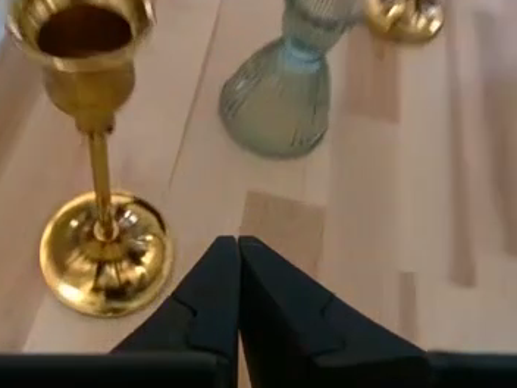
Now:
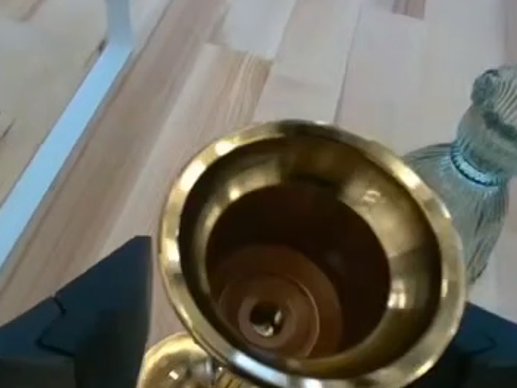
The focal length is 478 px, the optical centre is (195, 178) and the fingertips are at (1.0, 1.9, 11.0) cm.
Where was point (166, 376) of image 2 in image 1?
[68, 227]
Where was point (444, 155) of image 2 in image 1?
[279, 45]
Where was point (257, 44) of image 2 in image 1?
out of view
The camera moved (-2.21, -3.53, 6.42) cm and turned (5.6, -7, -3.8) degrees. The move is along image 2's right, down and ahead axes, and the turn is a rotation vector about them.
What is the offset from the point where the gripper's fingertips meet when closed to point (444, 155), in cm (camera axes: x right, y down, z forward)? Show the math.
In image 1: (279, 45)
Lens distortion: small
Without the rotation = (279, 45) rotated by (-5.6, 7, 3.8) degrees = (346, 99)
Shift in x = 346 - 444 = -98 px
Pixels from centre = 346 - 195 = 151 px
Depth = (focal length * move right - pixels from centre * move ahead) / shift = (478 * (-2.21) - 151 * 6.42) / (-98) = (-1056.38 - 969.42) / (-98) = -2025.8 / (-98) = 20.7 cm
Right of the camera = (x - centre x) * depth / focal length = (444 - 195) * 20.7 / 478 = 10.8 cm
Down from the camera = (y - centre y) * depth / focal length = (155 - 178) * 20.7 / 478 = -1.0 cm
From the fingertips = (right, down, depth) - fingertips = (10.8, -1.0, 20.7) - (1.0, 1.9, 11.0) = (9.8, -2.9, 9.7) cm
Would the fingertips close on that exact spot? no
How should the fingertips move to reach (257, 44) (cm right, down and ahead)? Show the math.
In image 1: out of view, so can't triangulate
Depth: about 32.1 cm
Right of the camera = (x - centre x) * depth / focal length = (257 - 195) * 32.1 / 478 = 4.2 cm
Down from the camera = (y - centre y) * depth / focal length = (44 - 178) * 32.1 / 478 = -9.0 cm
From the fingertips = (right, down, depth) - fingertips = (4.2, -9.0, 32.1) - (1.0, 1.9, 11.0) = (3.2, -10.9, 21.1) cm
Would the fingertips close on that exact spot? no
